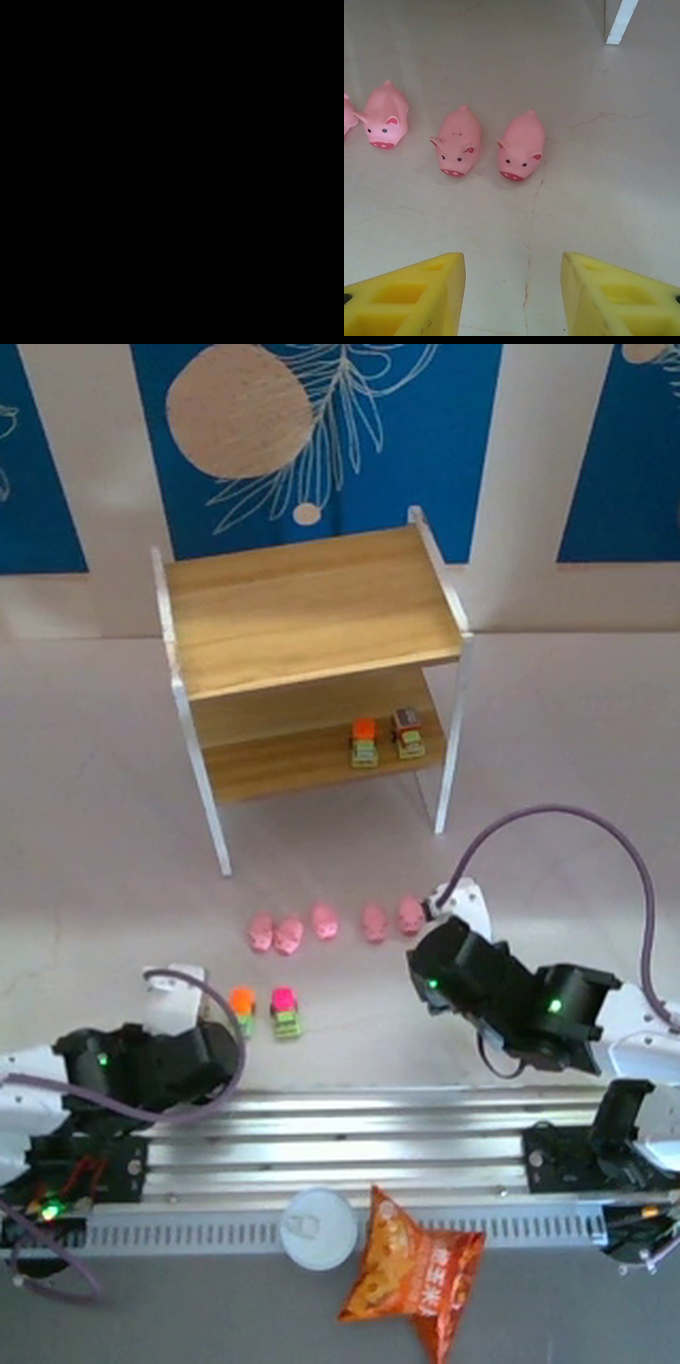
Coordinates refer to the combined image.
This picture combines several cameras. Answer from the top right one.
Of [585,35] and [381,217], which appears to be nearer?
[381,217]

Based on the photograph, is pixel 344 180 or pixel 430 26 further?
pixel 430 26

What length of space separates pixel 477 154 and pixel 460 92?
6.7cm

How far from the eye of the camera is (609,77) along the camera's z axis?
0.767 feet

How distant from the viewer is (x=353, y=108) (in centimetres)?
21.2

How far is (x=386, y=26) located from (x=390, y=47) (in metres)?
0.028

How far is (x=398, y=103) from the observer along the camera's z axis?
0.204 meters

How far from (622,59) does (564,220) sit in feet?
0.499

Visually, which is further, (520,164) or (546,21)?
(546,21)

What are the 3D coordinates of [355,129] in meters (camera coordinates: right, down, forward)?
(-0.127, -0.031, 0.221)

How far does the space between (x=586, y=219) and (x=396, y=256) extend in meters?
0.133

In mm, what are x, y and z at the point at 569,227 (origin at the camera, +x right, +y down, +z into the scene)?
(40, 42, 191)

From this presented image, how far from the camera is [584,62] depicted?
0.240 meters

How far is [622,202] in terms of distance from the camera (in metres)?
0.197

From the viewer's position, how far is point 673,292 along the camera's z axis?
2.57 inches

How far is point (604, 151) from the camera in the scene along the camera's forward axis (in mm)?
210

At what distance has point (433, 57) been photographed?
24.5 centimetres
